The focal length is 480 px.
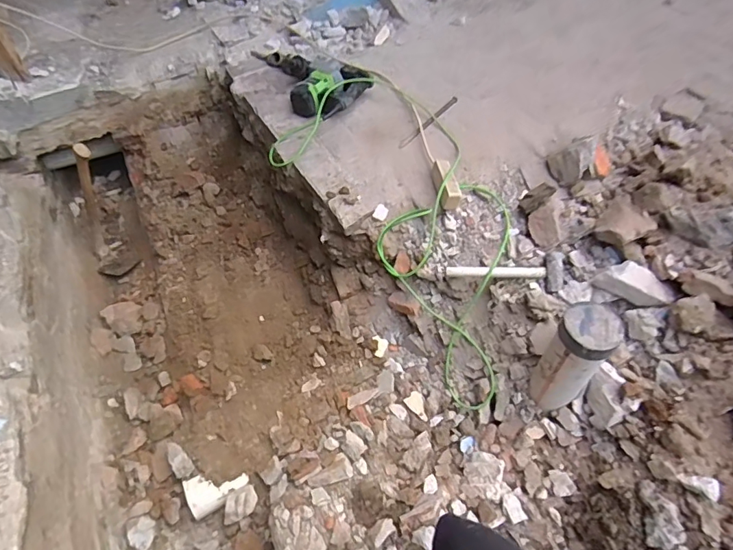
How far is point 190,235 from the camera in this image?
69.97 inches

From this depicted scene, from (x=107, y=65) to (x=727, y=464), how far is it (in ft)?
7.510

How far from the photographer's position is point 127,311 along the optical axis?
1724 millimetres

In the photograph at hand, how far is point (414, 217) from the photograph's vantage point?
1393 mm

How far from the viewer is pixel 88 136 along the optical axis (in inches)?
74.17

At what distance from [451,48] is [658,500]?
165.7cm

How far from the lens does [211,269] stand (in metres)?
1.744

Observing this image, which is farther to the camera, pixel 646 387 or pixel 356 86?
pixel 356 86

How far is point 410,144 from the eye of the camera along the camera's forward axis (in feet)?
5.031

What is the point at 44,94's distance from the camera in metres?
1.722

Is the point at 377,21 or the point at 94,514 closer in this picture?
the point at 94,514

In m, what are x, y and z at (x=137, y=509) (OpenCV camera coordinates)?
(-0.651, 0.664, 1.396)

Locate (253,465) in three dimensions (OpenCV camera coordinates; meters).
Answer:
(-0.321, 0.540, 1.392)

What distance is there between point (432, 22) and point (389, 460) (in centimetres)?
174.3

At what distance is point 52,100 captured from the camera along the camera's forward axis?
68.59 inches

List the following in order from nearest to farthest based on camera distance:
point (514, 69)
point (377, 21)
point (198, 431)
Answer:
point (198, 431)
point (514, 69)
point (377, 21)

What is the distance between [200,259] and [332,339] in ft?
2.060

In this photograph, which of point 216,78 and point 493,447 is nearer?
point 493,447

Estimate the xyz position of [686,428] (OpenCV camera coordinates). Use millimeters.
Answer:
(695, 332, 1076)

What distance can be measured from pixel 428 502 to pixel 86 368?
113.1cm

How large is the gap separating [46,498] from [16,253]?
700mm

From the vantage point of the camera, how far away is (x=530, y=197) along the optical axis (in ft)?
4.497

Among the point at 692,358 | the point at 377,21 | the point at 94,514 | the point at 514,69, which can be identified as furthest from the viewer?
the point at 377,21
